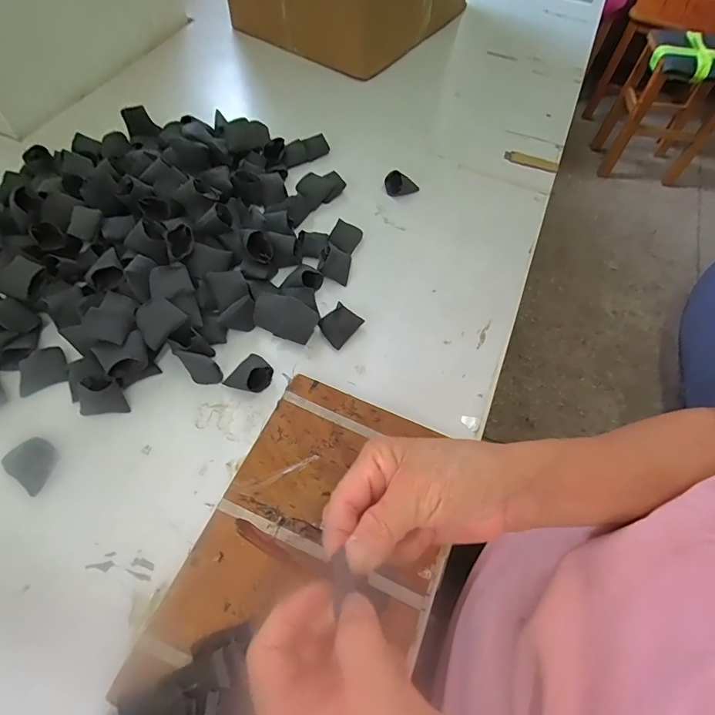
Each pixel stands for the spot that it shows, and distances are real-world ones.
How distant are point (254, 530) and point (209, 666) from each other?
90mm

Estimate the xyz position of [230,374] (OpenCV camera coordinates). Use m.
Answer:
(-0.125, 0.017, 0.426)

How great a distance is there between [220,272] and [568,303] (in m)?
1.33

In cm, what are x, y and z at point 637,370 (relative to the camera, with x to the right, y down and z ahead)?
(87.4, 4.0, 135.1)

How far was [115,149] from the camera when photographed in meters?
0.57

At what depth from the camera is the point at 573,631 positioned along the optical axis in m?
0.24

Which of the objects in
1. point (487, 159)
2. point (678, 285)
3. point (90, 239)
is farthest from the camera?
point (678, 285)

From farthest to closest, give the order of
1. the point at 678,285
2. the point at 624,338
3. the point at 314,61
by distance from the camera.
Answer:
the point at 678,285 → the point at 624,338 → the point at 314,61

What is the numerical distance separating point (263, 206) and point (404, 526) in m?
0.46

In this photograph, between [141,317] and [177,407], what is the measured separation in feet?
0.30

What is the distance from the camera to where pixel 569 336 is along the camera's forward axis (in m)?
1.39

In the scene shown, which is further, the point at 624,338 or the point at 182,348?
the point at 624,338

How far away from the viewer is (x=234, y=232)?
0.48m

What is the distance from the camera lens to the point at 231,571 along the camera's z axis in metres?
0.33

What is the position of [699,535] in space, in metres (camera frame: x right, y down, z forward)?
(0.179, 0.093, 0.226)

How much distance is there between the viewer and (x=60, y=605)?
1.062 ft

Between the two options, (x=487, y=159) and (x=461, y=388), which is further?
(x=487, y=159)

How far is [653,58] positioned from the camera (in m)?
1.34

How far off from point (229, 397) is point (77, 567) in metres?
0.18

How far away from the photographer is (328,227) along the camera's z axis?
533 millimetres

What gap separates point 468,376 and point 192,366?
0.890 ft

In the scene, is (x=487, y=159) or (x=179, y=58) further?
(x=179, y=58)

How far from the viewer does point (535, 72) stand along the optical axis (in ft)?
2.43
